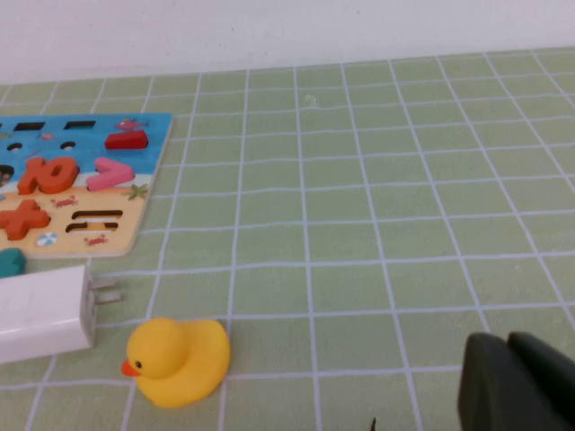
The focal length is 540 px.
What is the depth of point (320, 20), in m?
0.455
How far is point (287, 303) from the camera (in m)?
0.292
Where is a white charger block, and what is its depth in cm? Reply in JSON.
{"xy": [44, 312], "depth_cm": 26.6}
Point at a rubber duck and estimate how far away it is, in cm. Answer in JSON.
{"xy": [178, 362], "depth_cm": 24.3}
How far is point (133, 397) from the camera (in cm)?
25.8
